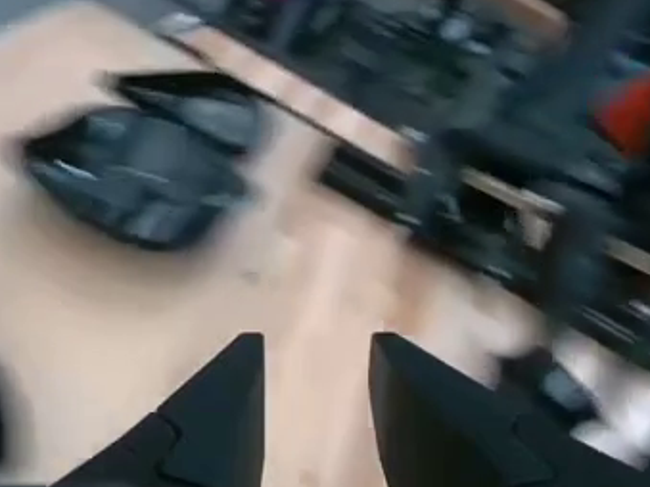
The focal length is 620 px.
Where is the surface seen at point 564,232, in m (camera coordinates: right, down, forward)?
(0.110, -0.005, 0.298)

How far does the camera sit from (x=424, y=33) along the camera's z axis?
9.048 feet

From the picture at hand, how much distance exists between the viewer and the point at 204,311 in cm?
27.0

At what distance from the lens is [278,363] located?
1.517 feet

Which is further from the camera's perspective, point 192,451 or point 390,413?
point 390,413

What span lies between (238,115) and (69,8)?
15.0cm

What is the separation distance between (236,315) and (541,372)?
27.0cm

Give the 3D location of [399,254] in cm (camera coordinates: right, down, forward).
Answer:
(7.3, 1.1, 63.1)

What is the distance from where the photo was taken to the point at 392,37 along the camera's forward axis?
9.027 feet

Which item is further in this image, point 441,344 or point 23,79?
point 441,344

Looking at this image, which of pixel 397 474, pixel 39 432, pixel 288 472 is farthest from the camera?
pixel 288 472

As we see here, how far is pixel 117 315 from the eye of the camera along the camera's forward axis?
0.248 m

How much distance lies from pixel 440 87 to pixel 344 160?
2.144 m

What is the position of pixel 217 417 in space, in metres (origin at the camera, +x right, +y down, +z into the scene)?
(-0.013, 0.020, 0.072)

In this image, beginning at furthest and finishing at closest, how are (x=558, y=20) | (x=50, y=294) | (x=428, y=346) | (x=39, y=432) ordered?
(x=558, y=20), (x=428, y=346), (x=50, y=294), (x=39, y=432)

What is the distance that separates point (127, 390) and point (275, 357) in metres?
0.243

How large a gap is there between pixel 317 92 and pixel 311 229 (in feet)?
0.859

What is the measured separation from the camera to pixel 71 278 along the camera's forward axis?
0.817 ft

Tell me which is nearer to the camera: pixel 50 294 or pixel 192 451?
pixel 192 451

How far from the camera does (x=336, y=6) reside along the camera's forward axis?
2.731 m

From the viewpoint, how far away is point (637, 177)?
11.82 inches

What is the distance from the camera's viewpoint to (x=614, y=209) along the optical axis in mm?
294

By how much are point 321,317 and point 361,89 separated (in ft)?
6.533
